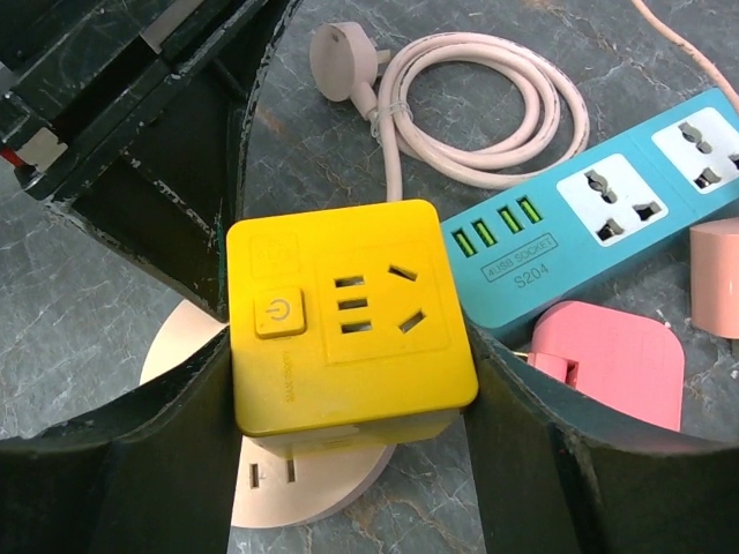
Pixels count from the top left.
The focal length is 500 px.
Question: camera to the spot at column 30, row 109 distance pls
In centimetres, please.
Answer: Approximately 11.6 centimeters.

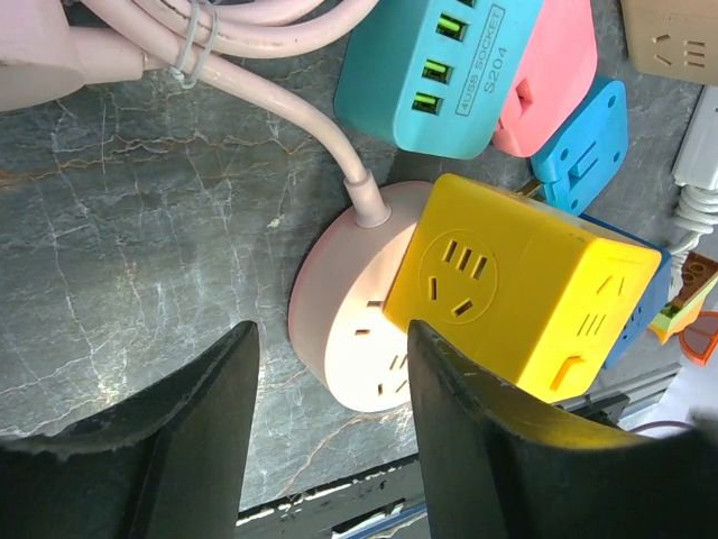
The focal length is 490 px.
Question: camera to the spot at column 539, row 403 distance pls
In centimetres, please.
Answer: Approximately 8.7 centimeters.

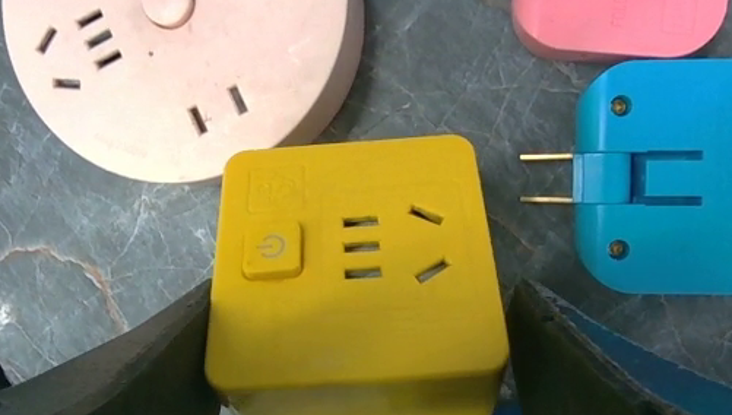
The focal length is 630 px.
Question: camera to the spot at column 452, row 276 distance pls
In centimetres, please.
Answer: Approximately 12.3 centimeters.

